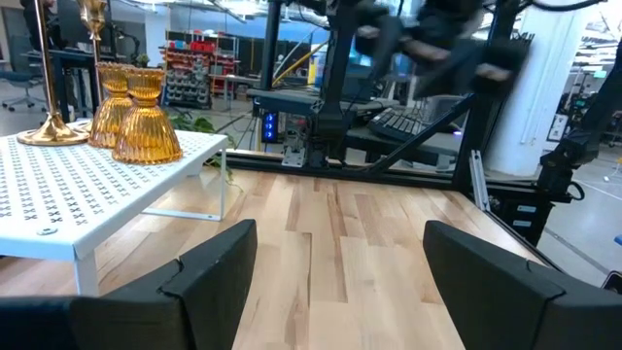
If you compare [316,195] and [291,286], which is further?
[316,195]

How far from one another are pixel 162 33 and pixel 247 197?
135.05 inches

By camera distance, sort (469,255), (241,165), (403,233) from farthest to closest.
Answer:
(241,165)
(403,233)
(469,255)

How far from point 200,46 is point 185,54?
0.188m

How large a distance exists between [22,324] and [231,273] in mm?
49

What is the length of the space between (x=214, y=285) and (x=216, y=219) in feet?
1.511

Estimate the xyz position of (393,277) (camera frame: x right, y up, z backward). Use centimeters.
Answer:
(10.8, -13.5, -42.9)

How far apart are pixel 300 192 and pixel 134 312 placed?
23.15 inches

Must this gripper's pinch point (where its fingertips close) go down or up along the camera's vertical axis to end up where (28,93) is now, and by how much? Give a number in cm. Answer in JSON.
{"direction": "up", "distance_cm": 86.7}

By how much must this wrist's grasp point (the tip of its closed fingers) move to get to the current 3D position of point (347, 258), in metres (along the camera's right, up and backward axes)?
(0.039, -0.097, -0.349)

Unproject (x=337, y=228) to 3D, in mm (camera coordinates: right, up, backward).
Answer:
(40, -85, -529)

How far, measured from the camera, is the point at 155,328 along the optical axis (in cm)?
5.0

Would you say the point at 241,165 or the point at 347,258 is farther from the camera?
the point at 241,165

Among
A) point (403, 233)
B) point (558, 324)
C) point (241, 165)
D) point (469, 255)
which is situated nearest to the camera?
point (558, 324)

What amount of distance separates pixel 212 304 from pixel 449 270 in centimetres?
6.5

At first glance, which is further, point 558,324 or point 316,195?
point 316,195

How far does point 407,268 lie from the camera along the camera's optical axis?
1.478 feet

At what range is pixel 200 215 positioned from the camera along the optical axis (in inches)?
20.28

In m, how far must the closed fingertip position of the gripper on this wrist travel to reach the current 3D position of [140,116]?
0.343

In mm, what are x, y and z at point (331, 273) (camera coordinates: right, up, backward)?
(24, -128, -422)

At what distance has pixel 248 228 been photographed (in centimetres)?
9.6

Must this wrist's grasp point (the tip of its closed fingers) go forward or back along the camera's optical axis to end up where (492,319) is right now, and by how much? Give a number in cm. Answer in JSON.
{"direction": "back", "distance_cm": 3.7}

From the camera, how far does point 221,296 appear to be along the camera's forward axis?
7.5 centimetres

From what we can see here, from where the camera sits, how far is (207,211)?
1.747 ft

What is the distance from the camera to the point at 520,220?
757 millimetres

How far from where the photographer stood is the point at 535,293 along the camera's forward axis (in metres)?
0.061

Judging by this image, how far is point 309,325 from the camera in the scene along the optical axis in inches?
13.28
